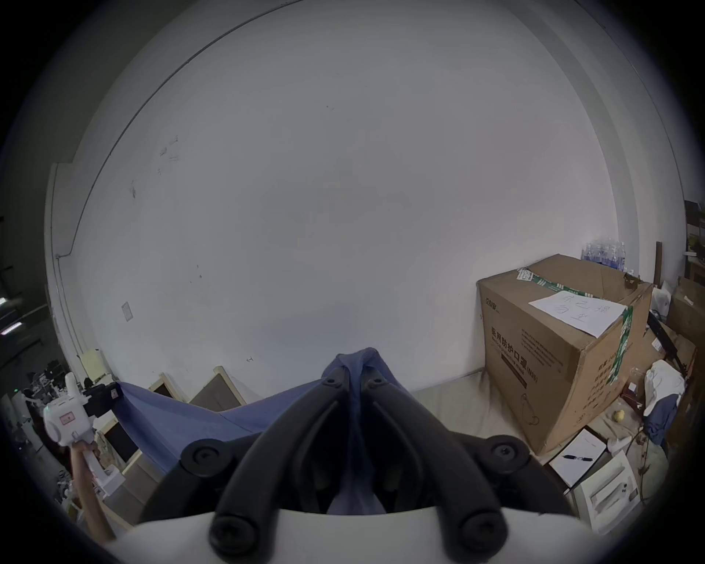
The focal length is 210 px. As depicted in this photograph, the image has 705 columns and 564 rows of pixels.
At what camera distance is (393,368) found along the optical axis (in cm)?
100.8

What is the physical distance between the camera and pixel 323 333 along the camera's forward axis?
99.9 centimetres

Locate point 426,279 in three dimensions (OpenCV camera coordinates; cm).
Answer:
(33.0, -1.5, 89.2)

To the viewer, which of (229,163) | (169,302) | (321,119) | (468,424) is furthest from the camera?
(169,302)

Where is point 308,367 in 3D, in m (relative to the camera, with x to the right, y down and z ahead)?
(-0.236, 0.461, 1.058)

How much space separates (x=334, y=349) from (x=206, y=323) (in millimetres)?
810

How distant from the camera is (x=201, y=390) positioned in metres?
0.848

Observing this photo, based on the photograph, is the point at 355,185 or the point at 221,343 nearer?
the point at 355,185

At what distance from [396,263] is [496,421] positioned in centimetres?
81.8

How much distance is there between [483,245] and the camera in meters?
0.815

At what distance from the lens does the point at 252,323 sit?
1.031m

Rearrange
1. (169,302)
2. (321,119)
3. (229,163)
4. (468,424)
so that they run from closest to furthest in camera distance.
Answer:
(468,424) → (321,119) → (229,163) → (169,302)

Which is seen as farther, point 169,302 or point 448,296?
point 169,302

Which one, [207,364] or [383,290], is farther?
[207,364]

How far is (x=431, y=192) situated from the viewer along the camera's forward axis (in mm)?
799

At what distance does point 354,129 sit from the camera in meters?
0.764

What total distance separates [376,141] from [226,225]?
0.828m

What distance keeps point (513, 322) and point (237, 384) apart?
1558 mm

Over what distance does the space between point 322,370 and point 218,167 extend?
122.4 cm

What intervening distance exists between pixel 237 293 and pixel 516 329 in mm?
1275

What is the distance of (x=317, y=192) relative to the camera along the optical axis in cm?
84.8

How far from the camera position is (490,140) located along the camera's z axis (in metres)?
0.688

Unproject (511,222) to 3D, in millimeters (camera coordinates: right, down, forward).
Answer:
(742, -280, 764)
